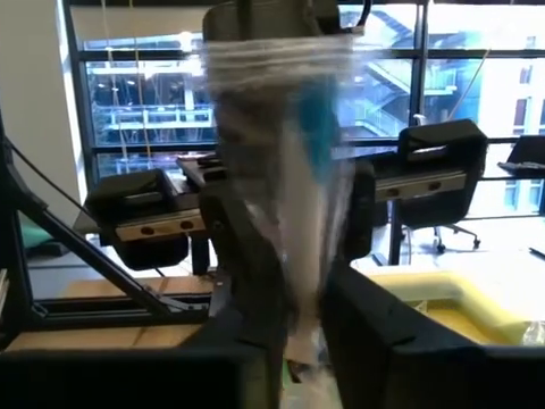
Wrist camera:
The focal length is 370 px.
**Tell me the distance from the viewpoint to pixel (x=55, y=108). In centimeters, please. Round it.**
About 309 centimeters.

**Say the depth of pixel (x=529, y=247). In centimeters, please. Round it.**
About 318 centimeters.

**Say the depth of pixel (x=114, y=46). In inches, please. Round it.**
About 130 inches.

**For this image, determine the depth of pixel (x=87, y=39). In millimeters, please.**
About 3278 millimeters.

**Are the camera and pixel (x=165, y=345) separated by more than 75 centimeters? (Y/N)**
N.

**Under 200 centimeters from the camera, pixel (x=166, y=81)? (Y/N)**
N.

